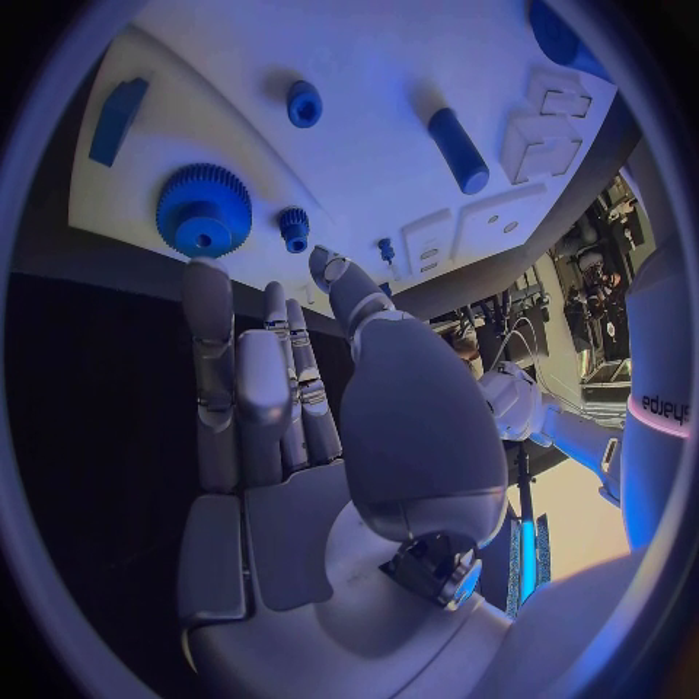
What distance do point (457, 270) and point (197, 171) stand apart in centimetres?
36.7

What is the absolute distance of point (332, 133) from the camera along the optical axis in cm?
7.4

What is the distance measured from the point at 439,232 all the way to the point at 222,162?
7.68 inches

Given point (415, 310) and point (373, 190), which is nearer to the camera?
point (373, 190)

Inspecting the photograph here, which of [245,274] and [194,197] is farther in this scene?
[245,274]

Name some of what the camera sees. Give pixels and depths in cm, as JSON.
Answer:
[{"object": "small gear", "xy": [296, 226], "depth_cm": 12.4}]

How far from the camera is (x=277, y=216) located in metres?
0.125

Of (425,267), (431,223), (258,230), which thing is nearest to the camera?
(258,230)

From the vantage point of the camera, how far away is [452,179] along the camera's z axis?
0.392 feet

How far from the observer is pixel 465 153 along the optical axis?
6.3 centimetres

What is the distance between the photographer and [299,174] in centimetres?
8.9

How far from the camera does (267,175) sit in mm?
93

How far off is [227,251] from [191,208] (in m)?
0.035

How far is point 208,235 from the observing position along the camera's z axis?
3.55 inches

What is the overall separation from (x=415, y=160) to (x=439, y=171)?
0.082 ft

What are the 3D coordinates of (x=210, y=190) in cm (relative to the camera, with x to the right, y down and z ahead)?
(-6.9, -6.6, 7.5)

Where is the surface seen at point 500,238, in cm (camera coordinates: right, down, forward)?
(21.9, -12.5, 20.7)

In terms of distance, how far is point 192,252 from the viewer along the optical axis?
9.6 cm
